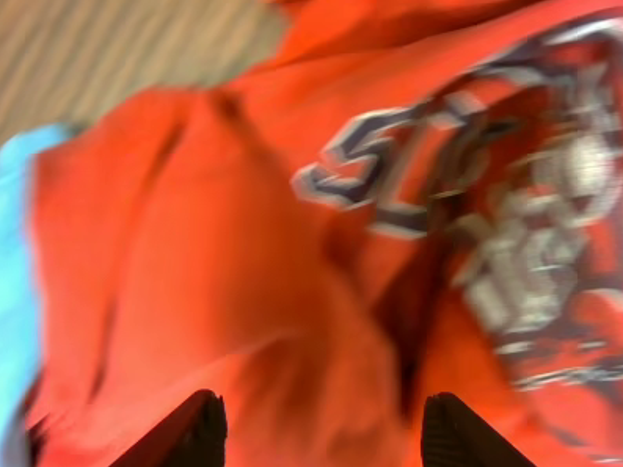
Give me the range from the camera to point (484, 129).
It's about 16.3 cm away.
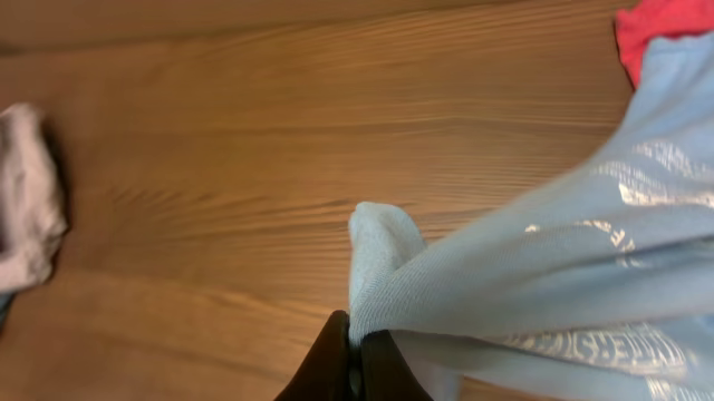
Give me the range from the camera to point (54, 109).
It's about 61.4 cm away.
